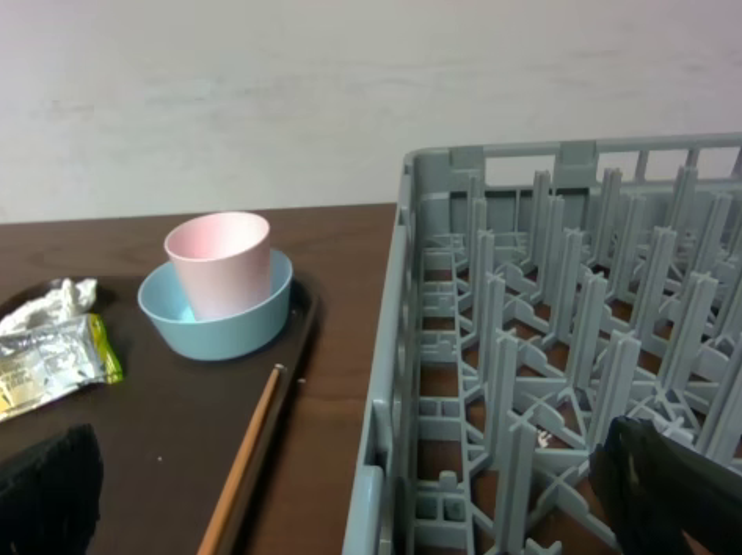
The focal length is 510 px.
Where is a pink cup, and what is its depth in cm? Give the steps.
Pixel: (239, 229)
Edge pixels: (179, 278), (269, 248)
Apparent span = √((269 − 179)² + (278 − 248)²) = 95 px
Real span ≈ 6.5 cm
Distance from the camera = focal length × real span ÷ apparent span = 510 × 6.5 ÷ 95 = 34.9 cm
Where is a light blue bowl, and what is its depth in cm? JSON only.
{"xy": [214, 339], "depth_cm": 36.0}
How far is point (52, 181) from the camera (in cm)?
64.4
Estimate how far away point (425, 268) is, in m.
0.447
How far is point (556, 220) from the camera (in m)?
0.417
